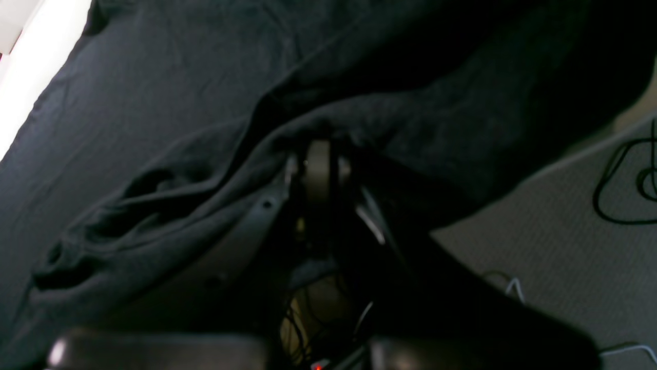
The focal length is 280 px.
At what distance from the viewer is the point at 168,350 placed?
37mm
